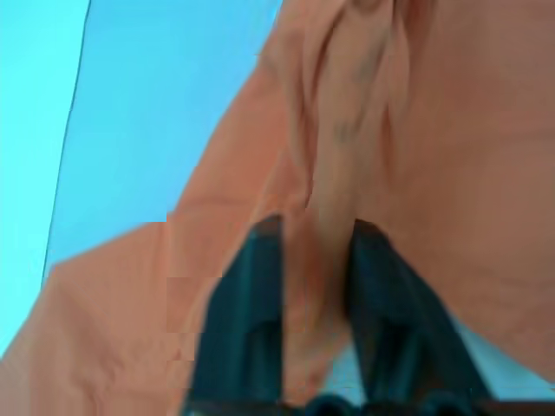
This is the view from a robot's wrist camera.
point (162, 250) z-depth	7 inches
point (100, 290) distance from viewpoint	7 inches
point (76, 262) camera range	7 inches
point (51, 258) depth from viewpoint	9 inches
front-most of point (545, 321), point (64, 399)	point (545, 321)
point (522, 30) camera range	6 inches
